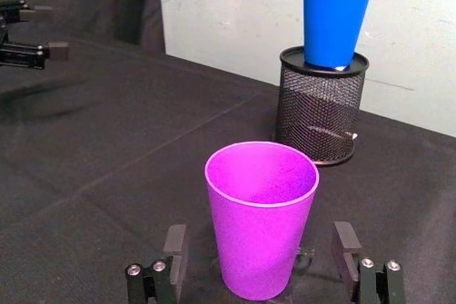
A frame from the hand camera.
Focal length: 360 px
| breadth of the purple cup at <262, 183> | 5 centimeters. |
| depth to the purple cup at <262, 183> | 24 centimeters. |
| length estimate for the purple cup at <262, 183> | 9 centimeters. |
